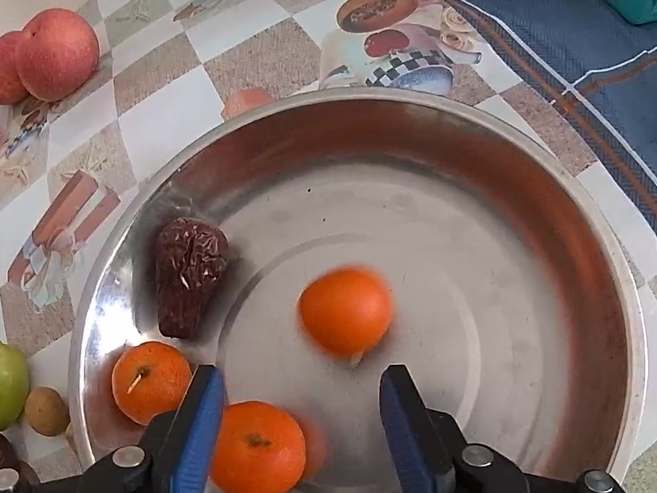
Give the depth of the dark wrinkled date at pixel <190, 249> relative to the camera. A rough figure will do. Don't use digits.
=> Eighteen centimetres.
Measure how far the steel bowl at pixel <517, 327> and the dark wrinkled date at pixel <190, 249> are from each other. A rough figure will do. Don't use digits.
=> Fourteen centimetres.
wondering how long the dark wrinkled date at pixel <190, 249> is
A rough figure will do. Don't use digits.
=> Five centimetres.
